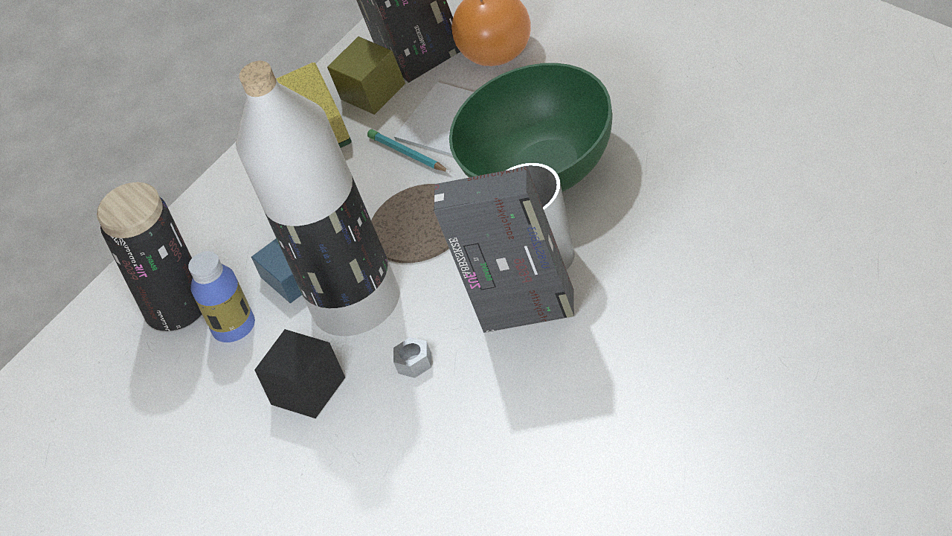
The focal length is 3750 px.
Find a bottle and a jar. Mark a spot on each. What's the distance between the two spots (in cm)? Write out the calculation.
Bottle: pixel (313, 206), depth ≈ 343.3 cm
Jar: pixel (149, 254), depth ≈ 354.4 cm
Offset across the image ≈ 16.5 cm
Depth offset = 354.4 − 343.3 = 11.1 cm
Distance = √(offset across the image² + depth offset²) = √(16.5² + 11.1²) = 19.9 cm
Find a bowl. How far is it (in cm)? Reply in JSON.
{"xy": [534, 123], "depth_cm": 366.7}
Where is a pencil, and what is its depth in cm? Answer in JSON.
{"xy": [406, 150], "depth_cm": 369.6}
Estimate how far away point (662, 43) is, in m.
3.712
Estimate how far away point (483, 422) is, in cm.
343.4
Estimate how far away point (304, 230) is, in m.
3.452
